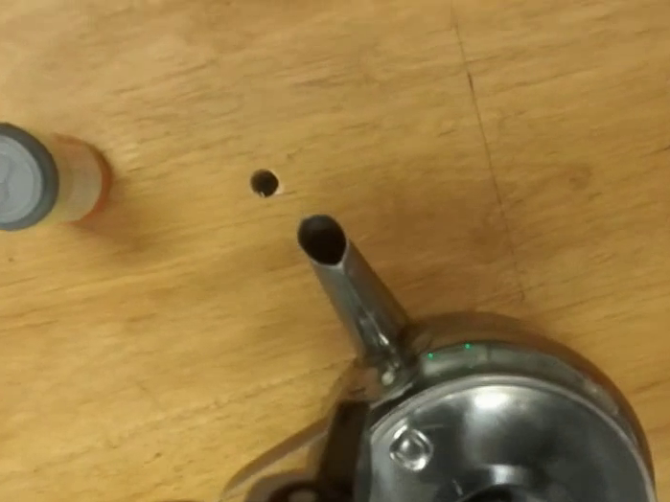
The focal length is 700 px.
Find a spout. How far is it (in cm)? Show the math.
Position in the image: (373, 317)
Opposite edges: (331, 302), (378, 278)
Span in pixels = sqrt((378 - 331)^2 + (302 - 278)^2) = 53 px
True span ≈ 1.6 cm
Distance from the camera = focal length * true span / span in pixels = 700 * 1.6 / 53 = 21.1 cm
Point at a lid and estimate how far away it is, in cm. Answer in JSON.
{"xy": [2, 178], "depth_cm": 18.9}
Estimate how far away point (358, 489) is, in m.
0.128
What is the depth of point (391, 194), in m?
0.255
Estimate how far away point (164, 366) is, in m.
0.259
